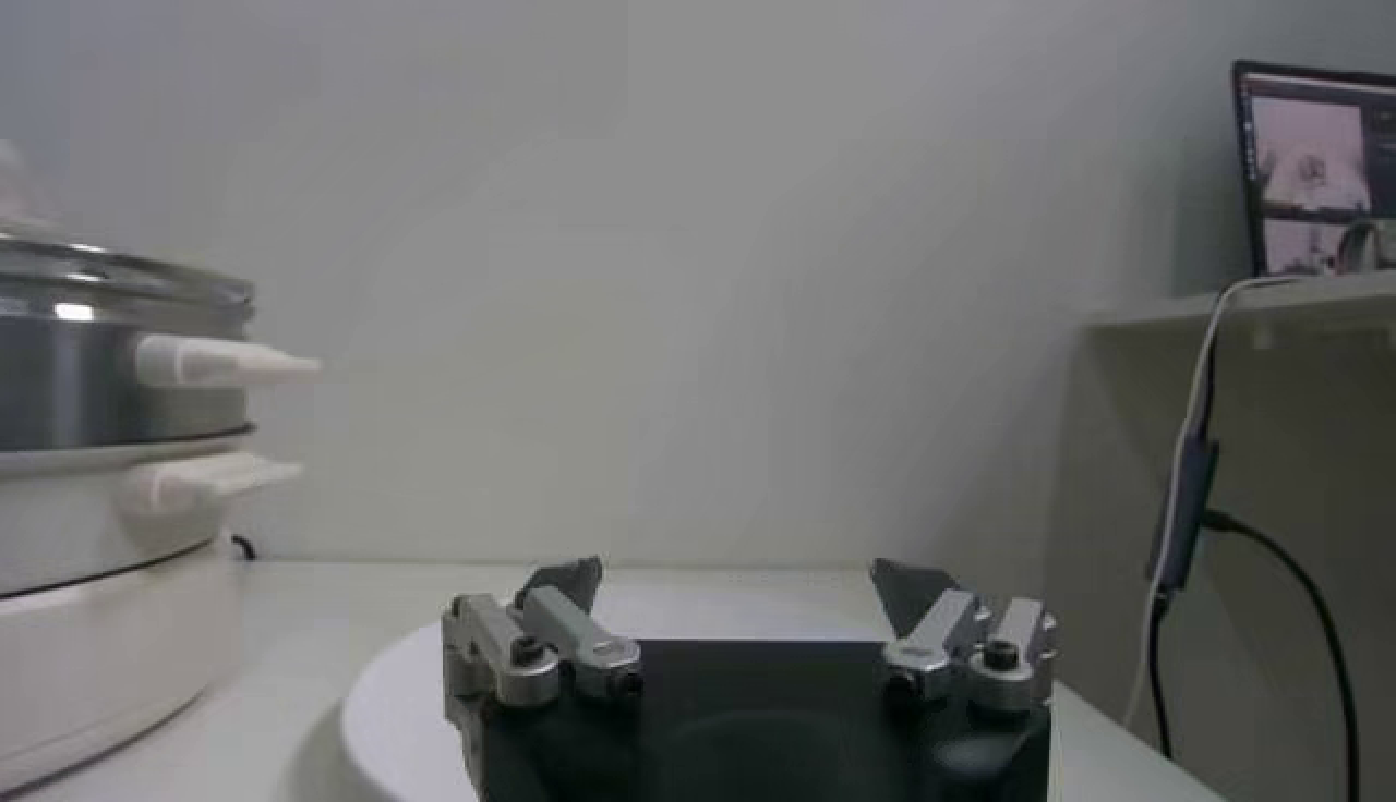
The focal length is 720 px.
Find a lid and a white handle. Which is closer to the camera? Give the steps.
Lid: at (46, 260), depth ~ 29.3 cm
White handle: at (177, 360), depth ~ 32.6 cm
Compare the depths: 29.3 < 32.6
Closer to the camera: lid
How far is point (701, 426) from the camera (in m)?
0.716
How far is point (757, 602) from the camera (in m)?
0.611
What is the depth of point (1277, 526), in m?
0.771
